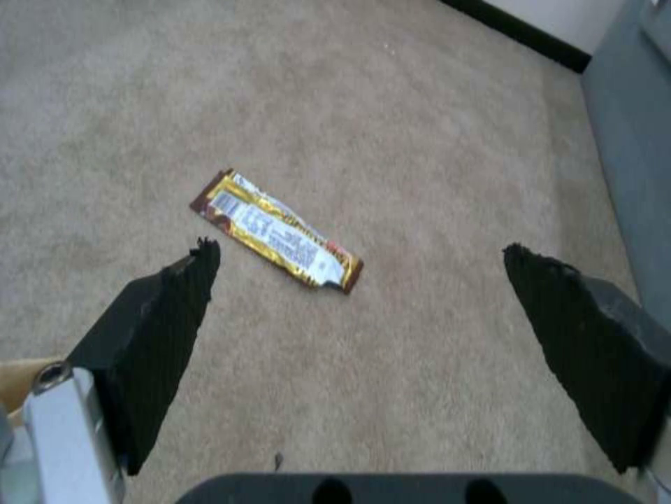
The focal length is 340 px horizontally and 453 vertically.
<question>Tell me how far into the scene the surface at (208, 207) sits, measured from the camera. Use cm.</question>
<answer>41.4 centimeters</answer>
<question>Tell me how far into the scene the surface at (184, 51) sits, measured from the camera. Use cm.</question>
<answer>59.7 centimeters</answer>
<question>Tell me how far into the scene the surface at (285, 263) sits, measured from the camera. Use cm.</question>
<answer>39.1 centimeters</answer>
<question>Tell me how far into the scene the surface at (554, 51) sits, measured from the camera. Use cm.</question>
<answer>111.9 centimeters</answer>
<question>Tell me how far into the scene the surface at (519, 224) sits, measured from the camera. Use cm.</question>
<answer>56.8 centimeters</answer>
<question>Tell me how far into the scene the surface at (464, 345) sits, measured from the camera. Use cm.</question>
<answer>40.3 centimeters</answer>
